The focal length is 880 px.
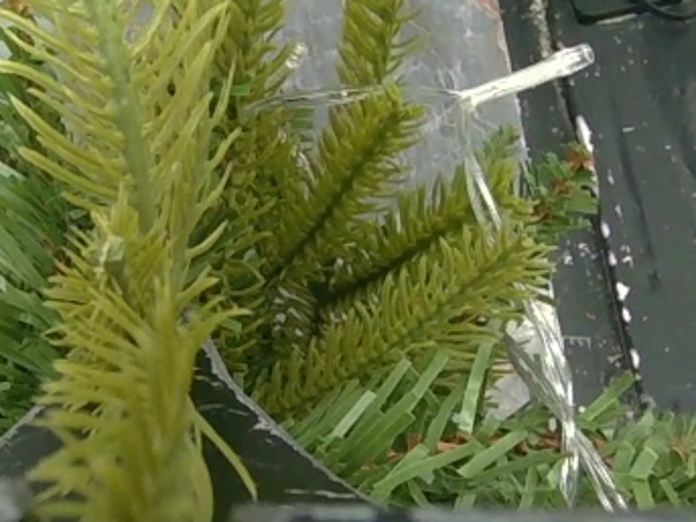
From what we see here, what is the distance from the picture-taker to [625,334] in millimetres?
465

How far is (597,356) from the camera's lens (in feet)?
1.527

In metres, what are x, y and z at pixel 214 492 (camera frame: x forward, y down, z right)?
(0.077, 0.020, -0.012)

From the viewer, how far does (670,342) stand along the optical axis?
0.457m

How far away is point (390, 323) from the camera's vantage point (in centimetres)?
16.9

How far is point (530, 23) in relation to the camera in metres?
0.520

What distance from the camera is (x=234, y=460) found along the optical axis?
0.282ft

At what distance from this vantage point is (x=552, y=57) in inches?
18.96

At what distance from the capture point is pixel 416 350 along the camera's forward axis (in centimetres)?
17.1

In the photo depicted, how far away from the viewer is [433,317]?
0.168m
